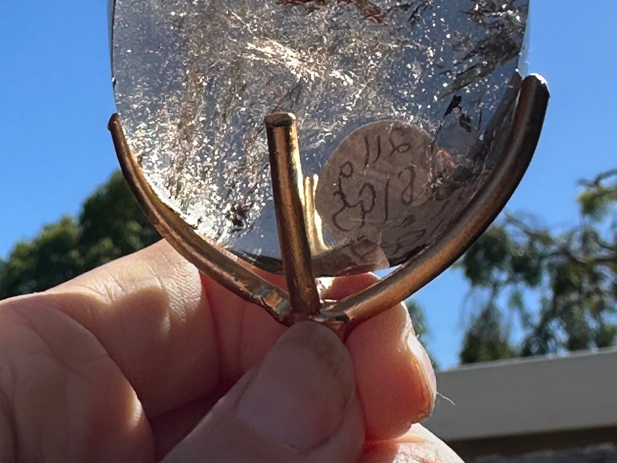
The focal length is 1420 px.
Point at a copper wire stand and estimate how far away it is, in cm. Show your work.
Position in the image: (301, 224)
Endpoints: (177, 250), (512, 191)
Span in pixels = sqrt((512 - 177)^2 + (250 - 191)^2) = 340 px
Actual span ≈ 4.9 cm
Depth = focal length * actual span / span in pixels = 1420 * 4.9 / 340 = 20.5 cm
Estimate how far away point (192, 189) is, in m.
0.22
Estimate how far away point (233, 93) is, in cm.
21.4
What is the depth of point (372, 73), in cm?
20.8
